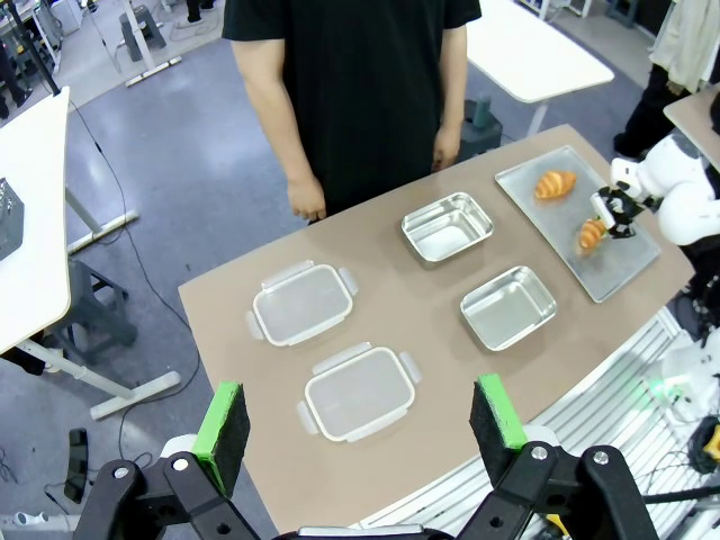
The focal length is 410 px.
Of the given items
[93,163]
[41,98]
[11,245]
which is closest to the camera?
[11,245]

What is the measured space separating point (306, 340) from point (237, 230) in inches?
52.02

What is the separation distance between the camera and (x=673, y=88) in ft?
4.822

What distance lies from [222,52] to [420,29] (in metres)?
2.783

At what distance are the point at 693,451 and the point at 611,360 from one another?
38.3 cm

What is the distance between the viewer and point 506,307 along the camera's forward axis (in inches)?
32.17

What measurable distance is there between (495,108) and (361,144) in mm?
1975

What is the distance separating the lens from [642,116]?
1844mm

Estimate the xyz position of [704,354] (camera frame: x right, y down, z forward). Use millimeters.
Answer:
(838, 192, 723)

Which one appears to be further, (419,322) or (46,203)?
(46,203)

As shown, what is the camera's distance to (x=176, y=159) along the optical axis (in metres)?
2.222

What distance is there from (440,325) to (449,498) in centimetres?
37.8

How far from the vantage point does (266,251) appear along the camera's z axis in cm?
88.8

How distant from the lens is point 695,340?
1.671 m

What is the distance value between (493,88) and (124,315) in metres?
2.672

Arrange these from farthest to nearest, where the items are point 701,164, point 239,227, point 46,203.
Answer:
point 239,227, point 46,203, point 701,164

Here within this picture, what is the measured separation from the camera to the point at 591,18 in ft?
10.652

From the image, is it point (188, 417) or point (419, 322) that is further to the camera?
point (188, 417)

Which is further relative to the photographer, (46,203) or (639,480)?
(46,203)

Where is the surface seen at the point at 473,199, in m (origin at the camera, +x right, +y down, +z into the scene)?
(0.254, -0.171, 0.883)

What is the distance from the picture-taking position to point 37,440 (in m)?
1.439

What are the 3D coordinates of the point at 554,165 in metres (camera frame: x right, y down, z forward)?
(0.535, -0.303, 1.011)

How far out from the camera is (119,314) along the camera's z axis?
1.724 meters
